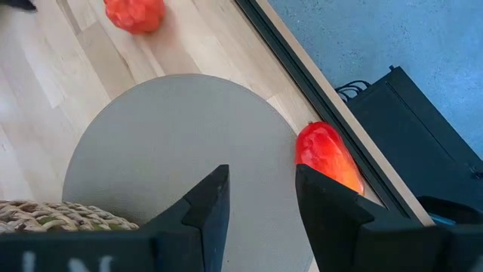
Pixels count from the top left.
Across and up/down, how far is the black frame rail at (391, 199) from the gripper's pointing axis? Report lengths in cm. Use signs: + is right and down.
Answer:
(17.1, 11.9)
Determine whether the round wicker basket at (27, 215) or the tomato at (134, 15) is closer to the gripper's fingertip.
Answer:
round wicker basket
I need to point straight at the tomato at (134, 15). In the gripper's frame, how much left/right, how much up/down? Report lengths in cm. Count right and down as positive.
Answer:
(-15.4, -9.2)
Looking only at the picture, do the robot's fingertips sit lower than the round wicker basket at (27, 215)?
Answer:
no
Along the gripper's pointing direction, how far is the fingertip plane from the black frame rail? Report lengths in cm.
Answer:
14.8
